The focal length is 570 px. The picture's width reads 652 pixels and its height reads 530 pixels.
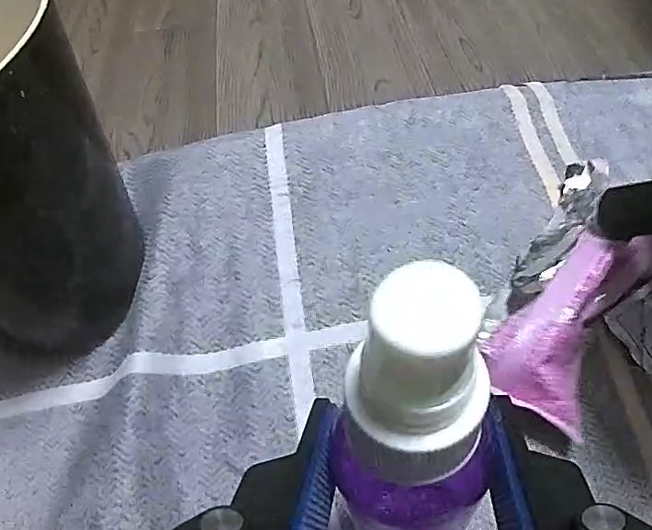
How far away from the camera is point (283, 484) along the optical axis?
89 mm

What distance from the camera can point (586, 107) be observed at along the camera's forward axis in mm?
254

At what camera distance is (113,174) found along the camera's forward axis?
7.32 inches

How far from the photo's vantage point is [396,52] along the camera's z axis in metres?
0.636

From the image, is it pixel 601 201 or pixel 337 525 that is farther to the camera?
pixel 601 201

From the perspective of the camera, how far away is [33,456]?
17.3 cm

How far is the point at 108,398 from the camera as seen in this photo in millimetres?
184

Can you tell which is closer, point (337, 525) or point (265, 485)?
point (265, 485)

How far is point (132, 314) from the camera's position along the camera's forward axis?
0.200 metres

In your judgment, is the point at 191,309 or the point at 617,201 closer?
the point at 617,201

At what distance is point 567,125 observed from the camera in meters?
0.248

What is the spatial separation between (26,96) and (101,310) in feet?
0.284

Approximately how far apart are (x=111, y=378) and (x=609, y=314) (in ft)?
0.599

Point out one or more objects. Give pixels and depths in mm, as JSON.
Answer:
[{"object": "small purple bottle", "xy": [411, 489], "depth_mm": 98}, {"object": "wrapper", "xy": [549, 342], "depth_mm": 175}]

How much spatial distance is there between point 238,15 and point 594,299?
25.61 inches

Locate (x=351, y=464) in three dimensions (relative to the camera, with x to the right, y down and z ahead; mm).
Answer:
(4, 38, 105)

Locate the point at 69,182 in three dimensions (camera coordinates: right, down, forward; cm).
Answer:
(-7.6, -2.4, 15.3)

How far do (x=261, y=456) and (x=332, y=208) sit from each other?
10.0 cm
